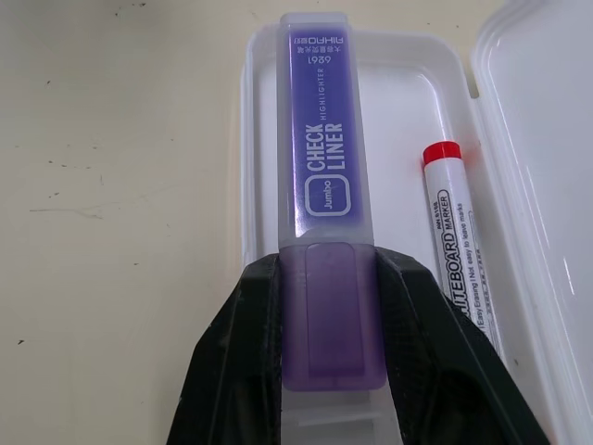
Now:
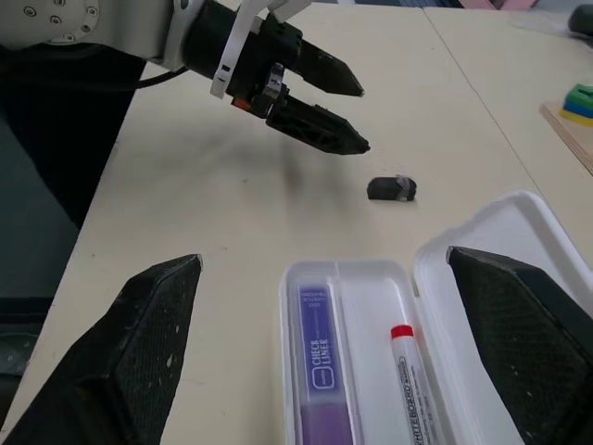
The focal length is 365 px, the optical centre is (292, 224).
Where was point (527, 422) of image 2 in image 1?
on the gripper
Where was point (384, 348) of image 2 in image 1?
[410, 180]
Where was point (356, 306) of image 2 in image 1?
[370, 113]
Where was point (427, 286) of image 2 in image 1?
[492, 83]
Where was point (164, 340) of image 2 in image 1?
on the gripper
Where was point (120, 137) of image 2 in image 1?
out of view
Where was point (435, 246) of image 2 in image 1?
[517, 9]
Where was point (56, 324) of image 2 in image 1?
out of view
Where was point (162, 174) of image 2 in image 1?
out of view
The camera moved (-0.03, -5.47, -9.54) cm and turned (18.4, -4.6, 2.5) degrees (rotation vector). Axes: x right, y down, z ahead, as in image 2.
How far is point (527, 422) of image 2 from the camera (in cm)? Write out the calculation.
Same point in image 1: it moves with the camera, so can't triangulate
Estimated depth ≈ 7.0 cm
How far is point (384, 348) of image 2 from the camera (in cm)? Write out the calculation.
Same point in image 1: (410, 180)
Lens distortion: small
Without the rotation = (410, 180) rotated by (-18.4, 4.6, -2.5) degrees = (446, 293)
Parallax in x = 446 − 384 = 62 px
Pixels from centre = 446 − 292 = 154 px
Depth = (focal length × move right − pixels from centre × move ahead) / parallax = (365 × (-0.03) − 154 × (-9.54)) / 62 = (-10.95 − (-1469.16)) / 62 = 1458.21 / 62 = 23.5 cm
